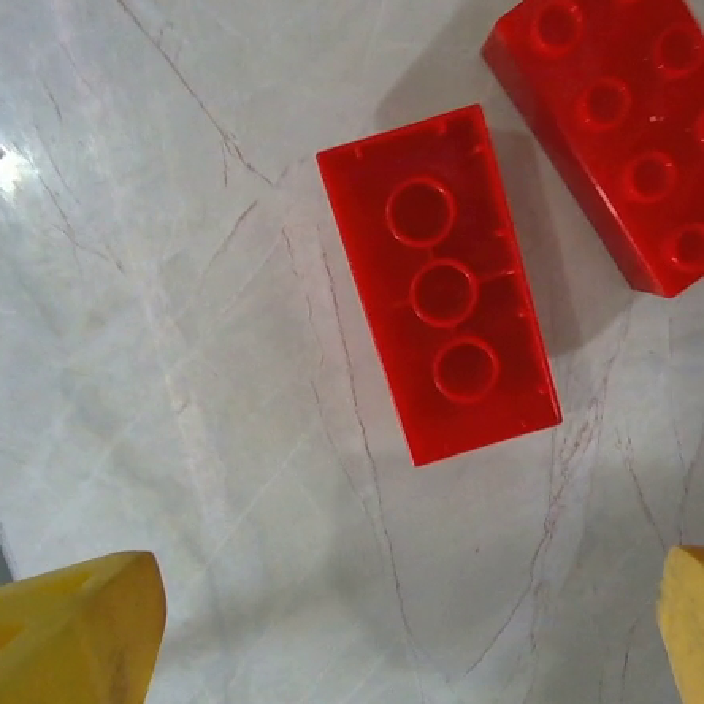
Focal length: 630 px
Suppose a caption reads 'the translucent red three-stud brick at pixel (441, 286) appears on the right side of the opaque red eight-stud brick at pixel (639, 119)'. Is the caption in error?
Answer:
yes
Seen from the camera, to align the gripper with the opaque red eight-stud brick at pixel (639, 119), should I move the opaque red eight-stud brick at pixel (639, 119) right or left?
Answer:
left
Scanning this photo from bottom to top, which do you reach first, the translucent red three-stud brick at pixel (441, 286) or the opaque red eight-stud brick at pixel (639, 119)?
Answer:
the translucent red three-stud brick
